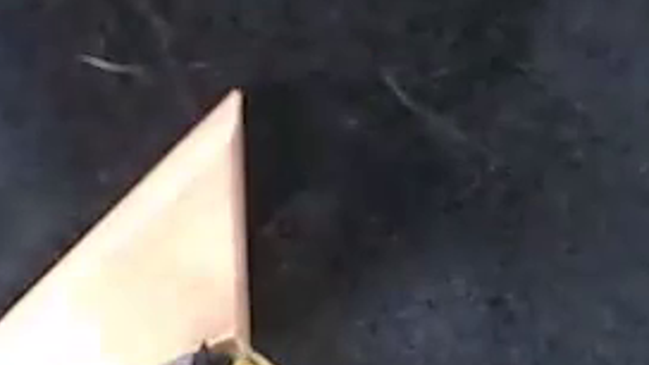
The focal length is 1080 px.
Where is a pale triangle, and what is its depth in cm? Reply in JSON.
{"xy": [134, 292], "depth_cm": 11.7}
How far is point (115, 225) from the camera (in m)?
0.12
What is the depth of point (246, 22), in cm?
10.6
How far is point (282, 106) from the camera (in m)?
0.11
